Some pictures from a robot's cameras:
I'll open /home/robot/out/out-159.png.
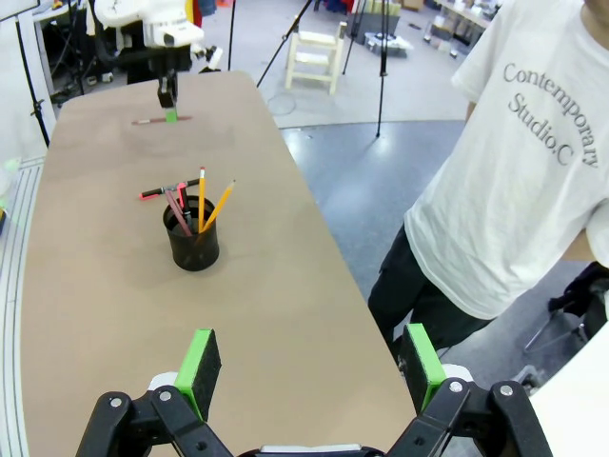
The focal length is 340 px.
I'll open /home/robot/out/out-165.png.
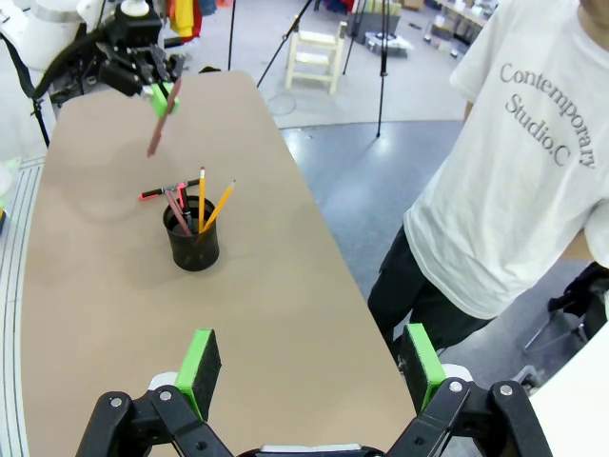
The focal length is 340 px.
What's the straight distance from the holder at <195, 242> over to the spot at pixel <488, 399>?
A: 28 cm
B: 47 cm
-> B
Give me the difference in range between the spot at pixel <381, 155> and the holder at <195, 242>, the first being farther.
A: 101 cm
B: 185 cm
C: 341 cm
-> B
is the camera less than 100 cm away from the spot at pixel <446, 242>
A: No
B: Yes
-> B
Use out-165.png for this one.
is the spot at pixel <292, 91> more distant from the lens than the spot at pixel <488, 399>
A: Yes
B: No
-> A
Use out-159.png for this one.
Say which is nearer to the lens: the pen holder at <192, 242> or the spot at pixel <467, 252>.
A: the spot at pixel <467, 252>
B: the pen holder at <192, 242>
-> B
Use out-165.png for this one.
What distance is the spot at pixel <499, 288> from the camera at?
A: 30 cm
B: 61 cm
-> B
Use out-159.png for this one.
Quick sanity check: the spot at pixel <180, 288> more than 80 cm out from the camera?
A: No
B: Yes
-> A
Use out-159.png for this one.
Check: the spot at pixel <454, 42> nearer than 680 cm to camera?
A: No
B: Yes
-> B
